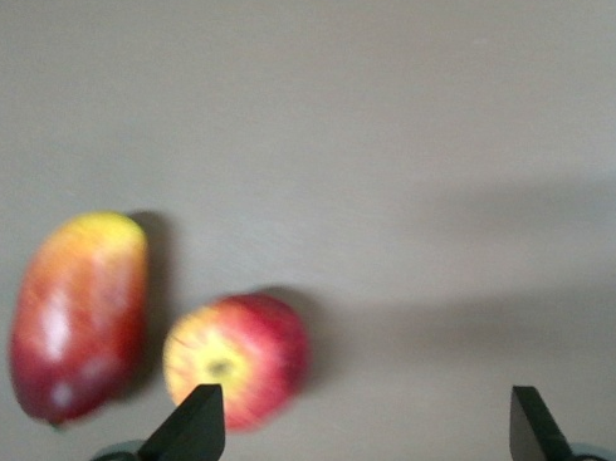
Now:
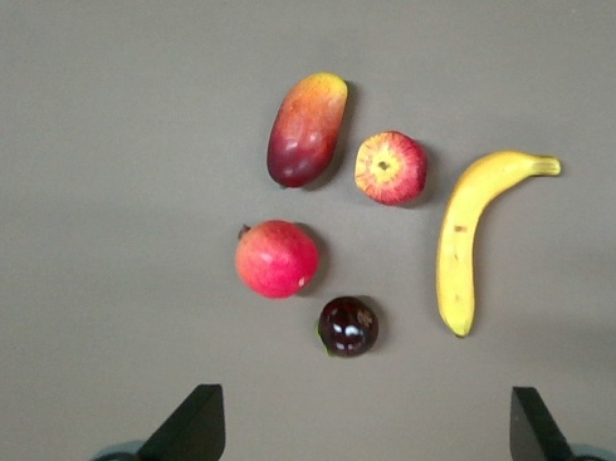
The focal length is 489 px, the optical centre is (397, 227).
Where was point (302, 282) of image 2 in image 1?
out of view
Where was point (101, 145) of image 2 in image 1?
out of view
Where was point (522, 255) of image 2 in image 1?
[487, 434]
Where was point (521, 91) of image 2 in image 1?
[427, 177]
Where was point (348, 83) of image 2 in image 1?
[144, 216]
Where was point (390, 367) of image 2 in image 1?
out of view
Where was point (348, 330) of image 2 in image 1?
out of view
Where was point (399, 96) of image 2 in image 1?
[236, 219]
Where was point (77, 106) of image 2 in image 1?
out of view
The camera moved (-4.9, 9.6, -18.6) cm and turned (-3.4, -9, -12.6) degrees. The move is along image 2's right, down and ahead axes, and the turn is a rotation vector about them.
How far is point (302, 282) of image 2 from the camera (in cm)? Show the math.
In image 1: out of view, so can't triangulate
Estimated depth: about 47.8 cm
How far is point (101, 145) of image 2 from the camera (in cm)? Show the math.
In image 1: out of view, so can't triangulate
Estimated depth: about 57.1 cm
